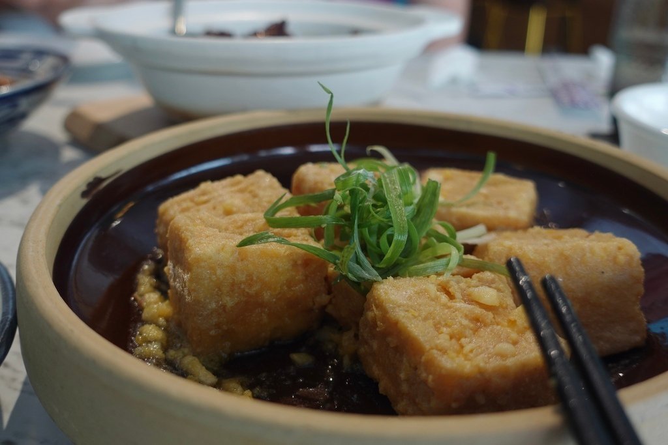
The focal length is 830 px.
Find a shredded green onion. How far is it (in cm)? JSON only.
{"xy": [379, 220], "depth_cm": 22.6}
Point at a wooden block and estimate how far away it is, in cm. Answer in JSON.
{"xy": [115, 121], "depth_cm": 37.0}
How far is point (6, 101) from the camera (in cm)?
32.9
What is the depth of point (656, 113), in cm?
35.9
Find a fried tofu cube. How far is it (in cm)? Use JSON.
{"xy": [451, 345], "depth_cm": 19.3}
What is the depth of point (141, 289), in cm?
23.2
